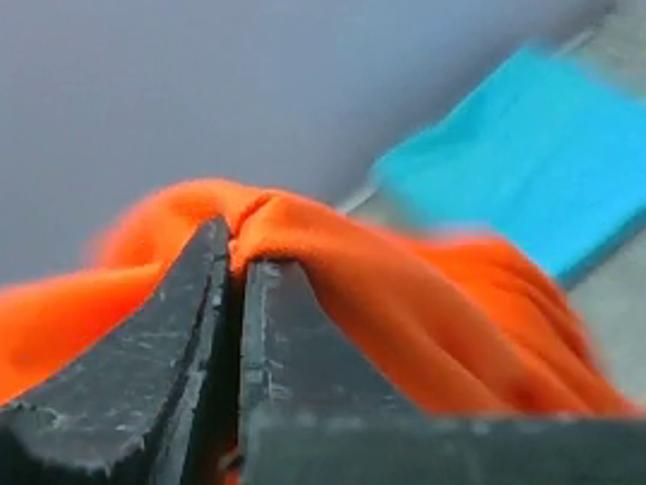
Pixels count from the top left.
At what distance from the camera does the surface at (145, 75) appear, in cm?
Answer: 75.2
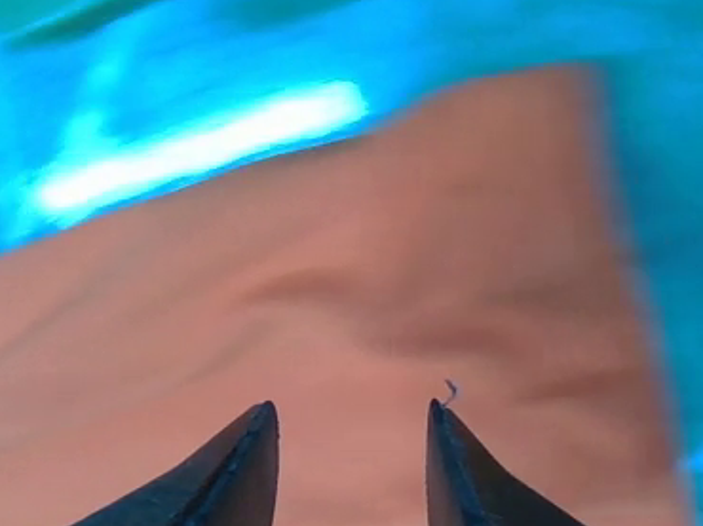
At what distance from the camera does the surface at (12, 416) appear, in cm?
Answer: 23.5
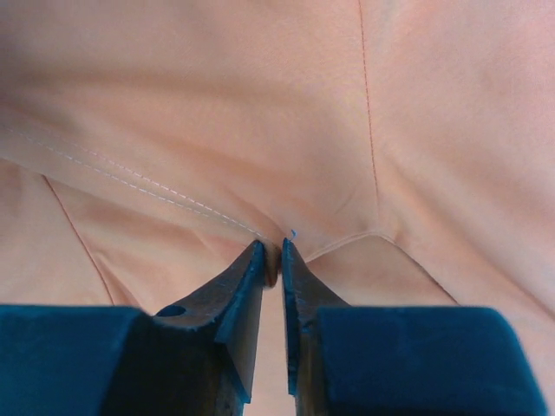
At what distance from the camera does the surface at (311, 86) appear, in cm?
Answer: 15.5
